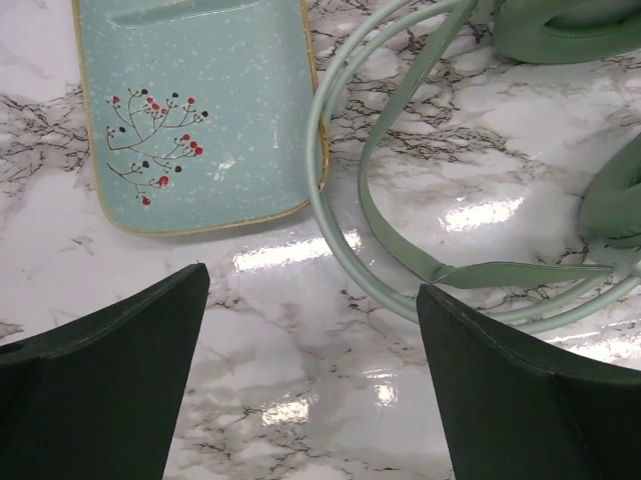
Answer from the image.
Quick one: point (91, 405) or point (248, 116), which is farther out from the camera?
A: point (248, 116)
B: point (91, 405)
A
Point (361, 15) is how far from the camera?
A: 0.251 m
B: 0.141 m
A
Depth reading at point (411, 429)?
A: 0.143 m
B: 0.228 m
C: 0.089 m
B
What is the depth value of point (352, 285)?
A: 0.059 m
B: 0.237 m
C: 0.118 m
B
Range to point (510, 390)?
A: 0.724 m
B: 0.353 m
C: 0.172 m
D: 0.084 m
D
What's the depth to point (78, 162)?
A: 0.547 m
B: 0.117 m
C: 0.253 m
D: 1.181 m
C
